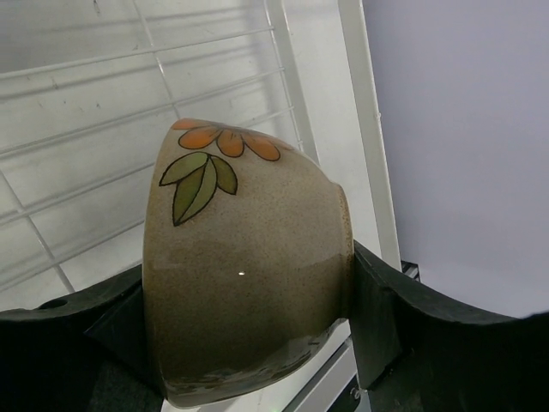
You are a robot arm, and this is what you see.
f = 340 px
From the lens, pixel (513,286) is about 16.9 inches away.
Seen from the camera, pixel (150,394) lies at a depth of 3.8 inches.
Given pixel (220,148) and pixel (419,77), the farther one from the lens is pixel (419,77).
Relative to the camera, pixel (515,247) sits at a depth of 16.0 inches.
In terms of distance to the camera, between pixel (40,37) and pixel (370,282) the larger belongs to pixel (40,37).
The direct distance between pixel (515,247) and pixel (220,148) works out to 16.9 inches.
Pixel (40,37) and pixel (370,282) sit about 7.9 inches from each other.
